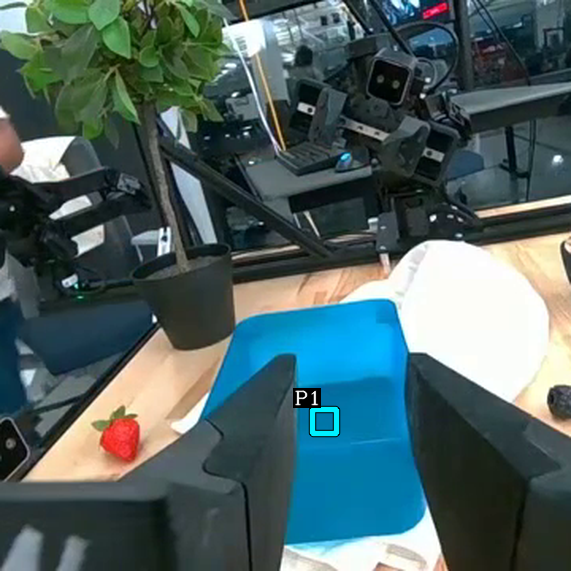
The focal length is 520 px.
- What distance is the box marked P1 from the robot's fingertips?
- About 290 mm
